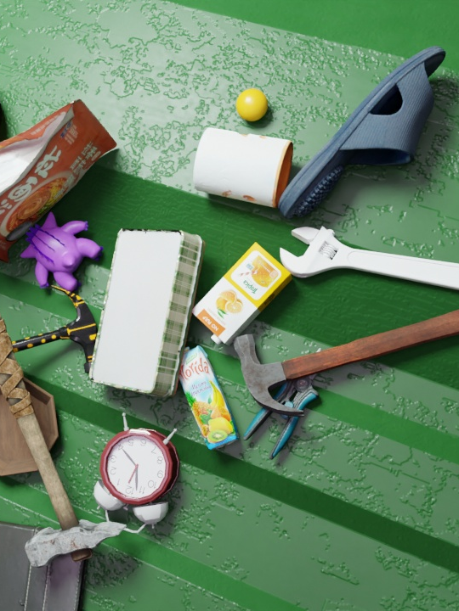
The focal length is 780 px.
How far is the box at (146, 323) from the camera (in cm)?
96.9
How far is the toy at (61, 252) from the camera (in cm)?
102.1
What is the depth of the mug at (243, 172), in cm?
96.3
